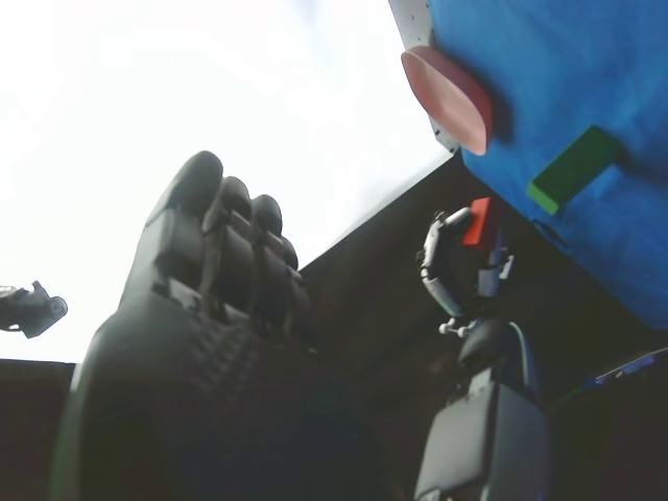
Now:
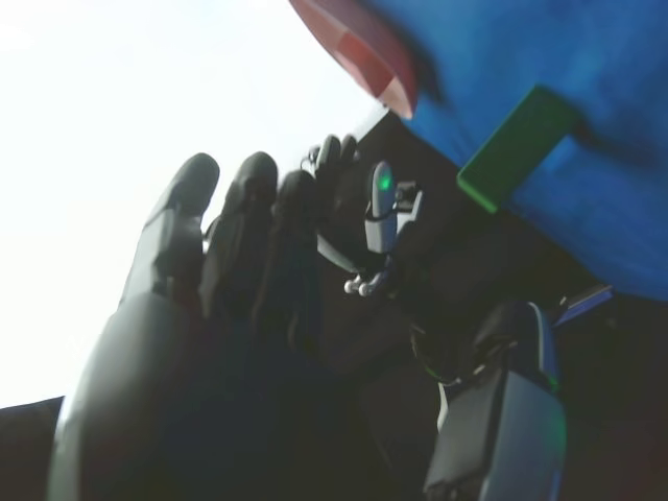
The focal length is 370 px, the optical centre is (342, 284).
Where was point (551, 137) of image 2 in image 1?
[600, 161]
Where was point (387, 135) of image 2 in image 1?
[449, 176]
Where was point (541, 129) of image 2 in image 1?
[592, 155]
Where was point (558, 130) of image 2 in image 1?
[606, 157]
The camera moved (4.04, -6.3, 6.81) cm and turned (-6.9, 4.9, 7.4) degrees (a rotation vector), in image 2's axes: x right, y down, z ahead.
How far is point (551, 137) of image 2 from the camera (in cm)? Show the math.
In image 1: (600, 161)
Lens distortion: too large to triangulate
Estimated depth ~ 17.6 cm
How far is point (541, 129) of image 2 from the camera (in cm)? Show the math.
In image 1: (592, 155)
Lens distortion: too large to triangulate
Estimated depth ~ 17.6 cm
